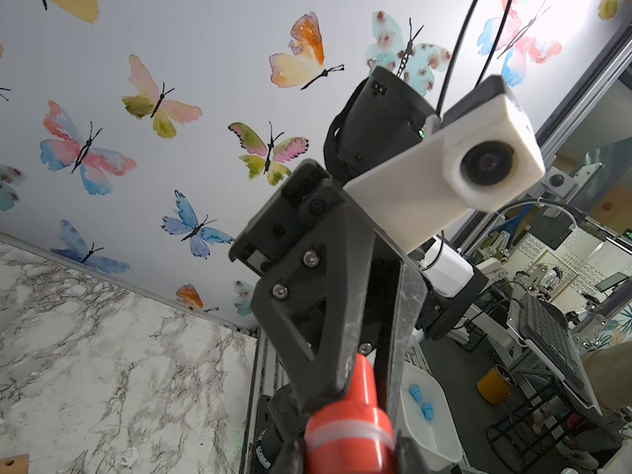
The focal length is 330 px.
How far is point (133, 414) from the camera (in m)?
0.491
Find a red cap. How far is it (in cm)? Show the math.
Pixel: (350, 433)
Opposite edges: (305, 438), (393, 438)
Apparent size = 393 - 305 = 88 px
Real size ≈ 2.3 cm
Distance = focal length * real size / apparent size = 330 * 2.3 / 88 = 8.6 cm
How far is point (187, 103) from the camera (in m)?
0.569
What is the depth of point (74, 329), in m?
0.535
